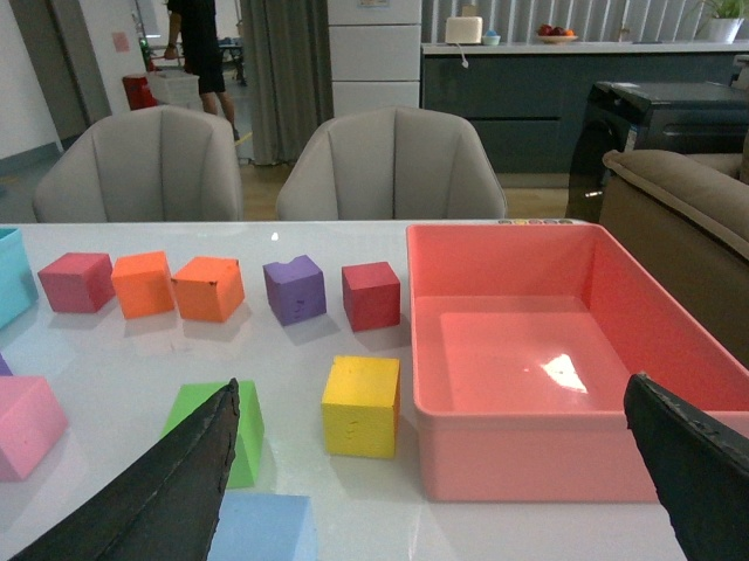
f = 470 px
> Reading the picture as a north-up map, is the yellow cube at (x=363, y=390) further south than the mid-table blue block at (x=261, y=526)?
no
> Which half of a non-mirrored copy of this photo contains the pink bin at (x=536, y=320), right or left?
right
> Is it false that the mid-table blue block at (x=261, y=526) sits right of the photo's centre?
yes
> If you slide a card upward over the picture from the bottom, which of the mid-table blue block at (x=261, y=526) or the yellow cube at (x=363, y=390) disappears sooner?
the mid-table blue block
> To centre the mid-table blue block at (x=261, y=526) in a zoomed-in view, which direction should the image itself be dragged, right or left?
right
